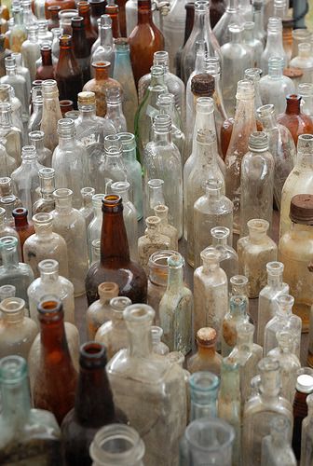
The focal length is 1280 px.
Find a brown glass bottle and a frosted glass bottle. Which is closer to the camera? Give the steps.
Brown glass bottle: pixel (54, 363), depth ≈ 140.6 cm
Frosted glass bottle: pixel (166, 169), depth ≈ 186.1 cm
Compare the depths: 140.6 < 186.1
Answer: brown glass bottle
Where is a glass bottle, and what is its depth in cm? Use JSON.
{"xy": [239, 145], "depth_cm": 189.3}
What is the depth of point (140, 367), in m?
1.390
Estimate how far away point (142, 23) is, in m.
2.215
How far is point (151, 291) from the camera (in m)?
1.648
